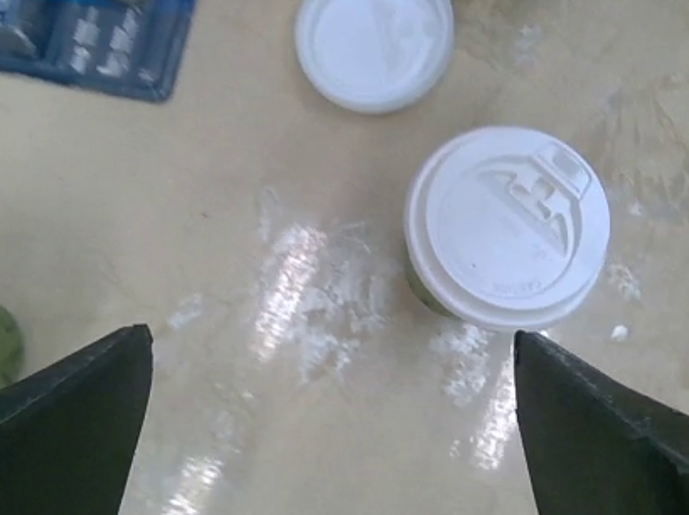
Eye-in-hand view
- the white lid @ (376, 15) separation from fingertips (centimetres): 29.3
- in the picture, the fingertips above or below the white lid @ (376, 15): below
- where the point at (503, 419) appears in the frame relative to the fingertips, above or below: below
